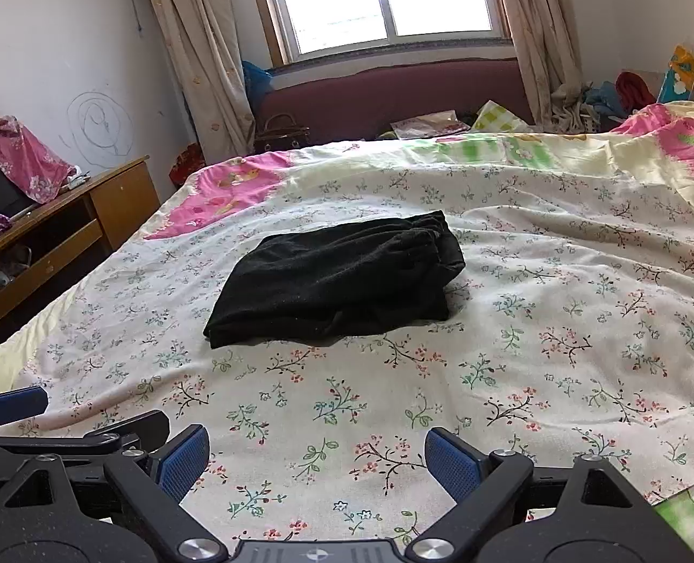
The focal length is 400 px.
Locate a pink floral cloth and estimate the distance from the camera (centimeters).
(x=25, y=156), 113.0 centimeters
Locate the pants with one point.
(x=337, y=284)
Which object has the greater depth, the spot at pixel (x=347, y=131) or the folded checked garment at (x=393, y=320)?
Folded checked garment not found
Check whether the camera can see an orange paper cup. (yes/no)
No
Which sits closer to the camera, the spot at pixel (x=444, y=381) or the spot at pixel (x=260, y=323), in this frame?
The spot at pixel (x=444, y=381)
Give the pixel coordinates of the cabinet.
(x=47, y=242)
